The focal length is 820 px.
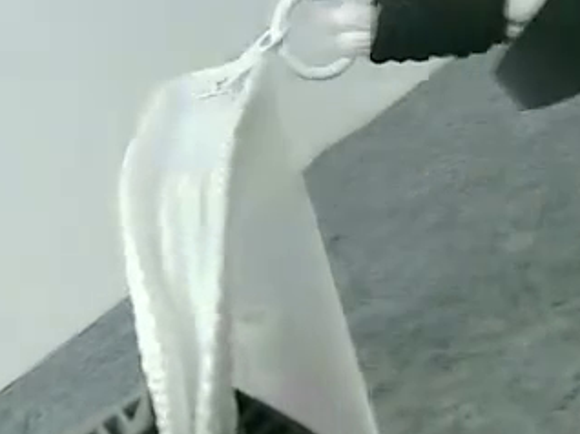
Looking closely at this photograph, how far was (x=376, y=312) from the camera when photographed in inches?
14.46

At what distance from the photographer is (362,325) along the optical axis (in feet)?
1.198

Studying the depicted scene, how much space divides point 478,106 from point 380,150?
5.7cm

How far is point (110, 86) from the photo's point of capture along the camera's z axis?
0.532 meters

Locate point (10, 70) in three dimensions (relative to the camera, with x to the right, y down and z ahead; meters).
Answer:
(-0.167, -0.088, 0.491)

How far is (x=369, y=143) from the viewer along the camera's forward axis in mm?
469

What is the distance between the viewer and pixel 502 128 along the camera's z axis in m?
0.431

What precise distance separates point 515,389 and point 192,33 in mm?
338

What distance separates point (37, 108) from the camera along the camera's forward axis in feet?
1.670

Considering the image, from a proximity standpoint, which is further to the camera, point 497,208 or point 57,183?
point 57,183

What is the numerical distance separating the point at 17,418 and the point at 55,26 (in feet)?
0.763

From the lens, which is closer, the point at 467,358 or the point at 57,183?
the point at 467,358

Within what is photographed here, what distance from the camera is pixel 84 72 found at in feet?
1.702

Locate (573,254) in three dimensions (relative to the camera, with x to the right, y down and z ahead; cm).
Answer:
(11.8, 1.6, 35.1)

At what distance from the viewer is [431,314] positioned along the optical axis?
354 mm

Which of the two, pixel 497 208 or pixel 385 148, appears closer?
pixel 497 208

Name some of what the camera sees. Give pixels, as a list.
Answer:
- pouch [219, 312]

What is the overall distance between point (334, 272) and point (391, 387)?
0.267 ft
